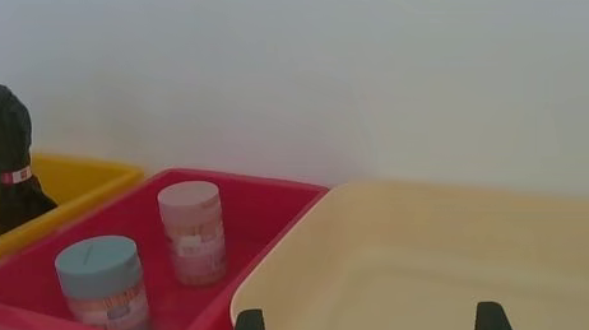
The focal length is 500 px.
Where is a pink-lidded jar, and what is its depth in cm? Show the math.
Position in the image: (190, 210)
Endpoints: (186, 182), (203, 283)
Size in pixels = sqrt((203 - 186)^2 + (283 - 182)^2) = 102 px
Actual size ≈ 8.8 cm
Distance = focal length * actual size / size in pixels = 500 * 8.8 / 102 = 43.1 cm
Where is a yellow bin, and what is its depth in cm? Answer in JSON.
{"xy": [77, 182], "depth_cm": 53.0}
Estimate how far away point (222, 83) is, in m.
0.467
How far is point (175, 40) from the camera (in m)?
0.462
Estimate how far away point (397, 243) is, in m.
0.475
